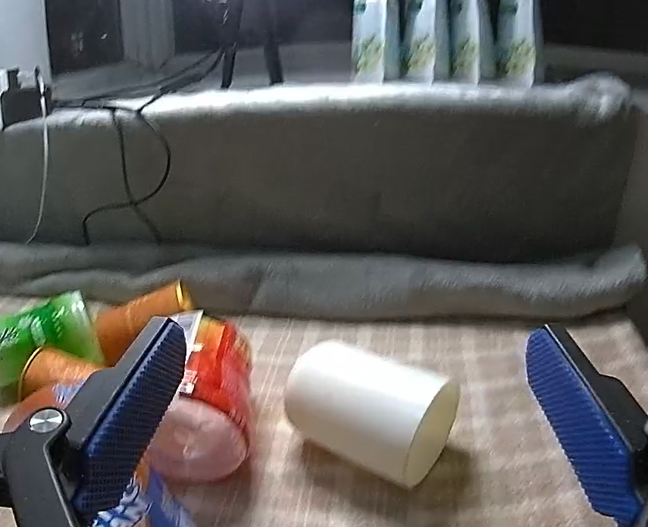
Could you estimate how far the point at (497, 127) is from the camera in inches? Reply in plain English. 14.9 in from the camera.
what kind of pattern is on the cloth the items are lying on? a beige and brown check
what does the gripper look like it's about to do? pick up the white cylinder
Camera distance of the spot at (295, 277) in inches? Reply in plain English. About 17.0 in from the camera.
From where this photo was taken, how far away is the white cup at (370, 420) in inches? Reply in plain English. About 9.8 in.
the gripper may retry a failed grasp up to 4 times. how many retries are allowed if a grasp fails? up to 4 retries are allowed.
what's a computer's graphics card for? it handles the work of drawing images and video for the screen.
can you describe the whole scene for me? two gripper jaws with blue pads reach over a checked cloth, with a pale cylinder lying between them. on the left there's a jumble of colourful containers in green, orange and red. behind that is a grey fabric-covered ledge with dark cables hanging over it and some green and white packs standing on top.
